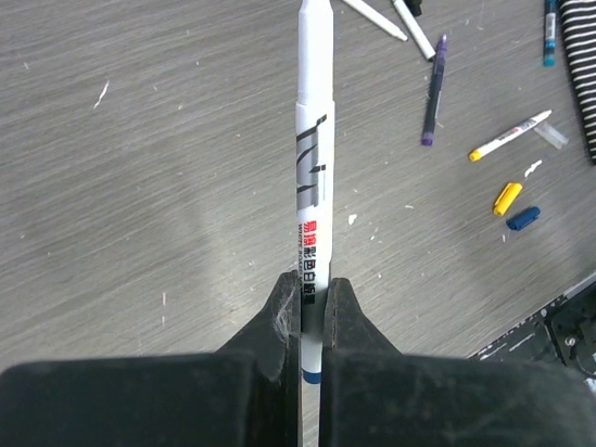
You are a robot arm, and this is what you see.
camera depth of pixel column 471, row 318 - 44.4 centimetres
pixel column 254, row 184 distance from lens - 38.4 centimetres
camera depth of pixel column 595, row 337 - 47.9 centimetres
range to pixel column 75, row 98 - 34.5 centimetres
